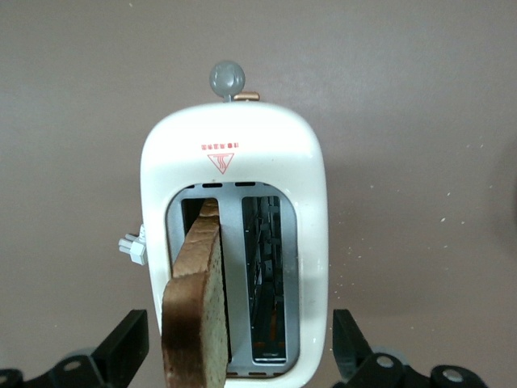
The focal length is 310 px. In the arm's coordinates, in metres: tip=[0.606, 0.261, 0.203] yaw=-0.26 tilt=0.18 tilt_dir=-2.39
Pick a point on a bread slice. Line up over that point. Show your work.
Bread slice: pixel (196, 312)
Where the gripper would land: (256, 258)
Gap right in the picture ≈ -0.020 m
Gap up in the picture ≈ 0.010 m, ignoring height (the point only appears below the landing spot because of the viewpoint)
Picture right, in the arm's axes = (cos(yaw), sin(yaw)) = (cos(-0.26), sin(-0.26)) = (0.966, -0.257)
Picture up, in the arm's axes = (-sin(yaw), cos(yaw)) = (0.257, 0.966)
Move = gap right * picture right + gap up * picture up = -0.020 * (0.966, -0.257) + 0.010 * (0.257, 0.966) = (-0.017, 0.015) m
New position = tip + move = (0.606, 0.261) + (-0.017, 0.015) = (0.589, 0.276) m
Distance to move = sqrt((-0.017)^2 + 0.015^2) = 0.023 m
Lined up before moving (within 0.02 m)? 0.023 >= 0.02, so no
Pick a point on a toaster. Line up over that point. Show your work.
Toaster: pixel (234, 162)
Where the gripper would land: (256, 258)
Gap right in the picture ≈ -0.010 m
Gap up in the picture ≈ 0.075 m
Picture right, in the arm's axes = (cos(yaw), sin(yaw)) = (cos(-0.26), sin(-0.26)) = (0.966, -0.257)
Picture up, in the arm's axes = (-sin(yaw), cos(yaw)) = (0.257, 0.966)
Move = gap right * picture right + gap up * picture up = -0.010 * (0.966, -0.257) + 0.075 * (0.257, 0.966) = (0.010, 0.075) m
New position = tip + move = (0.606, 0.261) + (0.010, 0.075) = (0.616, 0.336) m
Distance to move = sqrt(0.010^2 + 0.075^2) = 0.076 m
Lined up before moving (within 0.02 m)? 0.076 >= 0.02, so no
